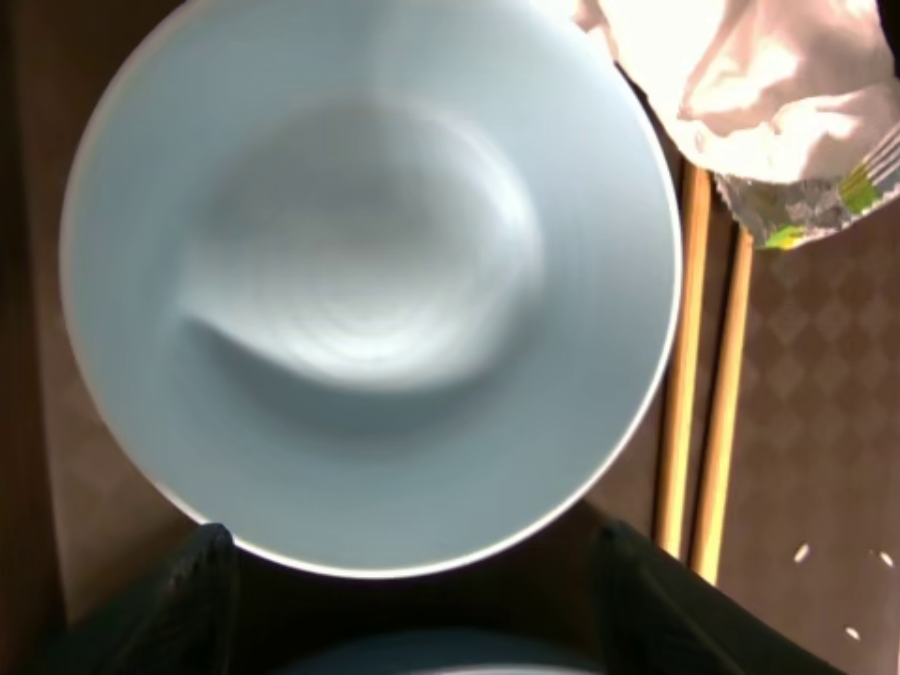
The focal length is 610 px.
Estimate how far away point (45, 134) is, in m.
0.144
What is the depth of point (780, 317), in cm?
19.2
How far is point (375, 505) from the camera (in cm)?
13.9
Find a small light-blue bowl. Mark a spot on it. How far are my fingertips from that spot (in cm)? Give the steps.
Where the fingertips would meet: pixel (407, 553), depth ≈ 9.5 cm
Small light-blue bowl: pixel (374, 227), depth ≈ 16.2 cm
Forward = object depth − fingertip depth = 16.2 − 9.5 = 6.7 cm
Right of the fingertips ≈ -0.9 cm
Down from the fingertips ≈ -6.3 cm
Straight-line distance = √(forward² + right² + down²) = √(6.7² + (-0.9)² + (-6.3)²) = 9.2 cm
